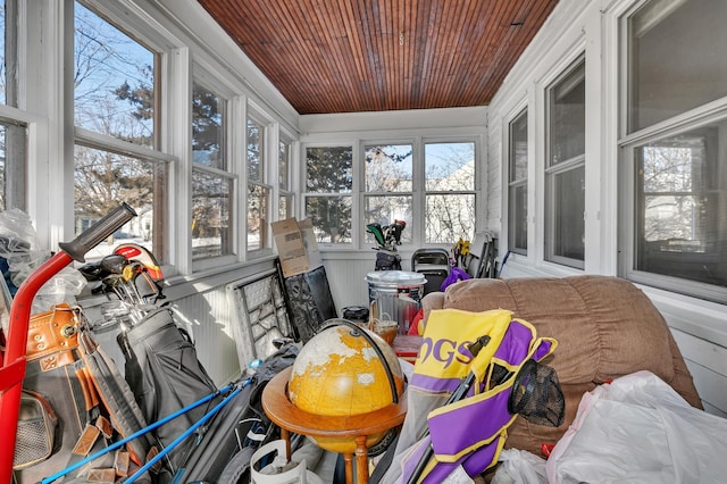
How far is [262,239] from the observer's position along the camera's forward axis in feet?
13.0

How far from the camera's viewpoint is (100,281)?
5.05ft

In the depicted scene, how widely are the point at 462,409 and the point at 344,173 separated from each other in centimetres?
422

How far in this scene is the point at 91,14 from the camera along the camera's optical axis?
1738 millimetres

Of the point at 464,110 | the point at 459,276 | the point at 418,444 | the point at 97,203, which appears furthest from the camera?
the point at 464,110

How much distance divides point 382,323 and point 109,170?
172cm

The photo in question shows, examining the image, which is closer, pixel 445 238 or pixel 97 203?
pixel 97 203

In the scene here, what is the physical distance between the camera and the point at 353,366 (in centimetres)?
108

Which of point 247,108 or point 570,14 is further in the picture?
point 247,108

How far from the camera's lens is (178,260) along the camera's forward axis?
231 centimetres

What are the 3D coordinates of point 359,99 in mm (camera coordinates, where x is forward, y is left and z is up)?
(4234, 50, 1795)

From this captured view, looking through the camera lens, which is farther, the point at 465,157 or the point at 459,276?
the point at 465,157

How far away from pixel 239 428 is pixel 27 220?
115 centimetres

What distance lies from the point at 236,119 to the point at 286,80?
0.86m

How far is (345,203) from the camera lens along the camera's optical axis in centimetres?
480

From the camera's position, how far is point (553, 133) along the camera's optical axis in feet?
9.03

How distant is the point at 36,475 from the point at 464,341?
1355 millimetres

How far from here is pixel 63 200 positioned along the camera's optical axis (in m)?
1.54

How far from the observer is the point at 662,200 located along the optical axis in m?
1.58

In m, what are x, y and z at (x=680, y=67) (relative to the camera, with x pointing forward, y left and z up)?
(1.46, -1.38, 0.76)

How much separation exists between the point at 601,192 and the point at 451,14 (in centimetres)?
169

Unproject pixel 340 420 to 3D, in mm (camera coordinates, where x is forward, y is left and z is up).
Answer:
(1005, 70, -535)

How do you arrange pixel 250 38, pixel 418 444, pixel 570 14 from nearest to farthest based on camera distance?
pixel 418 444 → pixel 570 14 → pixel 250 38
